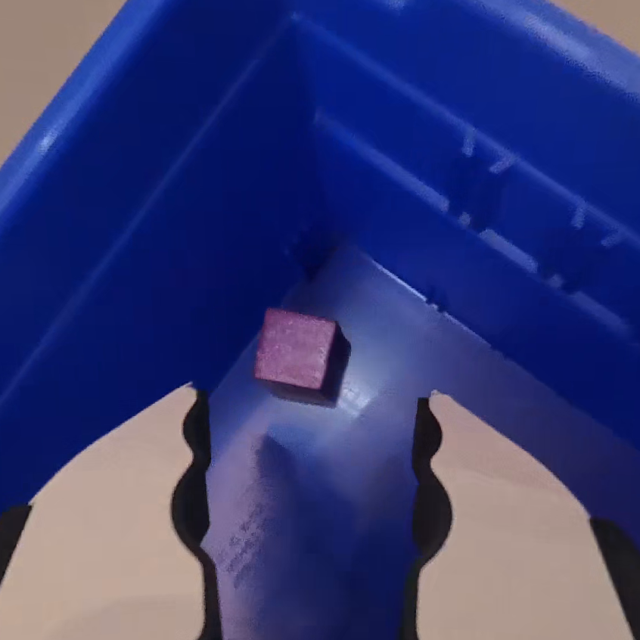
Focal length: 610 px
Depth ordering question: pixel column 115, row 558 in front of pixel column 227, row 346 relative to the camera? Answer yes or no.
yes

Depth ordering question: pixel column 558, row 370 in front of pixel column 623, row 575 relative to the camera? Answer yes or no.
no

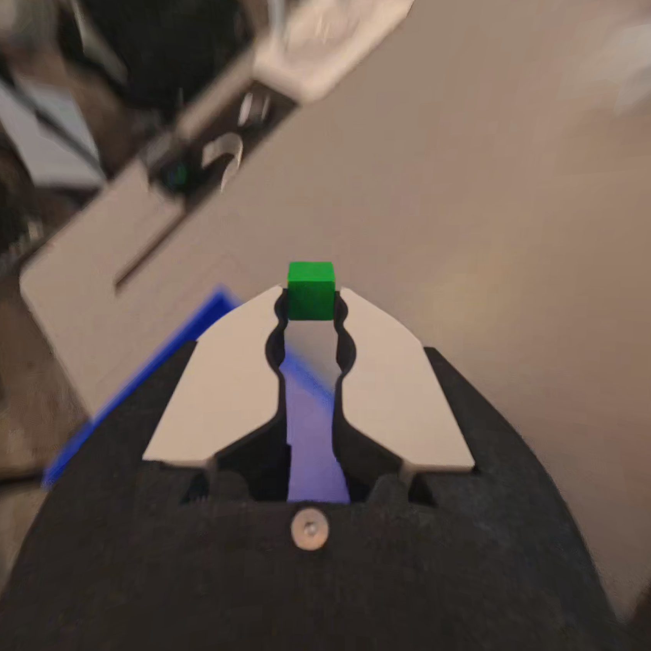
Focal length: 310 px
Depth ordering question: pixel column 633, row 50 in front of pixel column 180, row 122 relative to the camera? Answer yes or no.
yes

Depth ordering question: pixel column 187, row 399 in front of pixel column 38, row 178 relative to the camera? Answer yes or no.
yes

